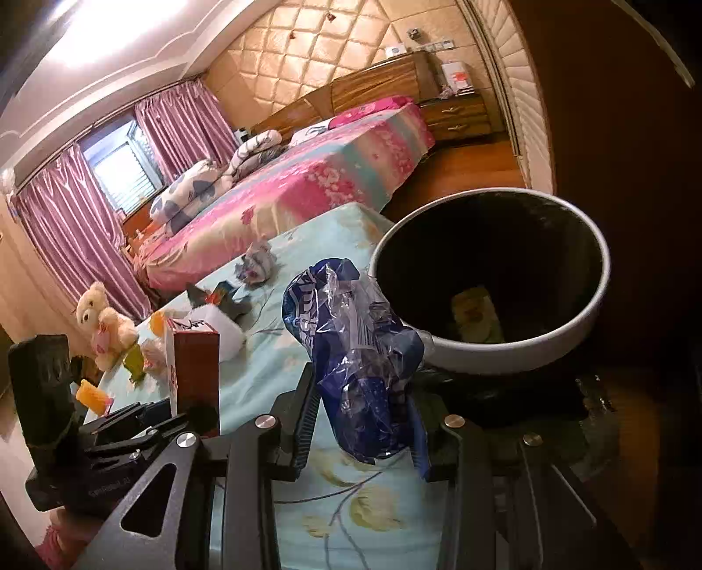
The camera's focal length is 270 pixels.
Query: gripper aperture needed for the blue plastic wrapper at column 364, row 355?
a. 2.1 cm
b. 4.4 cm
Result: b.
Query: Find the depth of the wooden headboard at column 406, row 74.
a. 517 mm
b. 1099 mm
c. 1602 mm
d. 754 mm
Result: c.
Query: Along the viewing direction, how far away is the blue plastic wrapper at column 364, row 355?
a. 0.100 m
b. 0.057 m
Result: a.
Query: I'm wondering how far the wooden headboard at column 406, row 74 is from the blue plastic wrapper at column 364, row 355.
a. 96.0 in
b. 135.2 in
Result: a.
